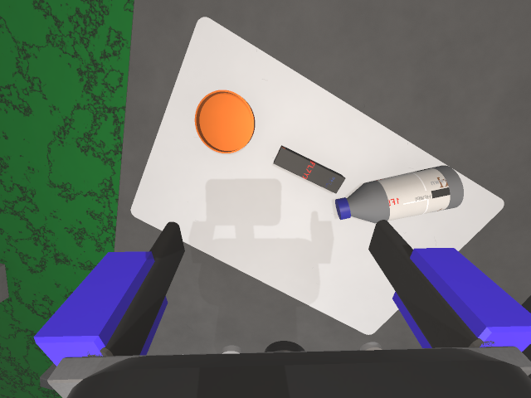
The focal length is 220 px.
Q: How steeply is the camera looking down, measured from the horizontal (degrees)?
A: 71
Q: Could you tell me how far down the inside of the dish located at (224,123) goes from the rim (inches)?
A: 0.5
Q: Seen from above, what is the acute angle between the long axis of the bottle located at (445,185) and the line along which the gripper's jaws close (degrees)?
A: 15
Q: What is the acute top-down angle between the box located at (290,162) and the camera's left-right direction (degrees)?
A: 25
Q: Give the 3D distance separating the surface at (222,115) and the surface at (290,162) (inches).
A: 4.6
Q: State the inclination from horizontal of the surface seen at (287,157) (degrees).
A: 0
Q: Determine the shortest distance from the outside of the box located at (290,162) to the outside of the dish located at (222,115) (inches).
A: 1.7
